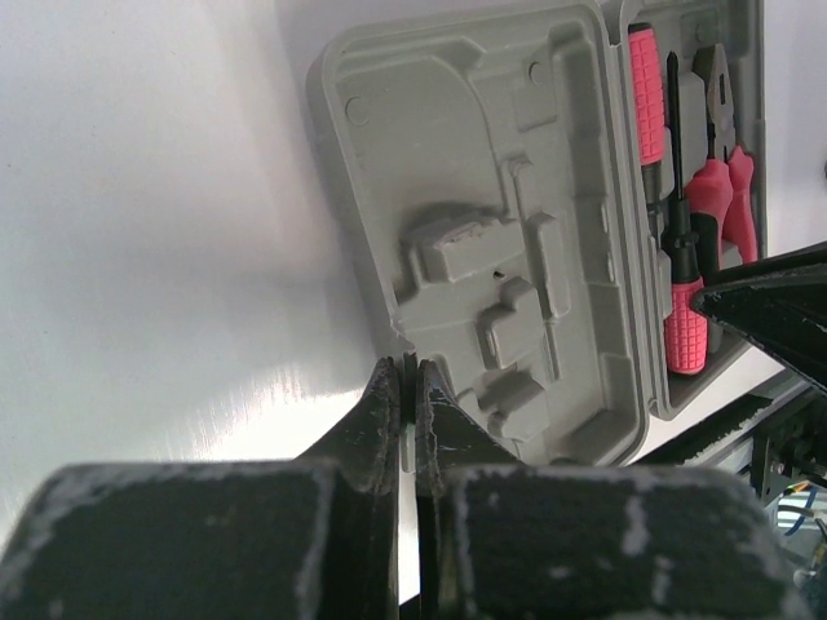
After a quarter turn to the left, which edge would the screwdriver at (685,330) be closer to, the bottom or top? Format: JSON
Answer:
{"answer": "top"}
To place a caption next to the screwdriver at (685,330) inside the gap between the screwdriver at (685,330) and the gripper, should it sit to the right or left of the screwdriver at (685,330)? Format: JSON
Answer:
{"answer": "left"}
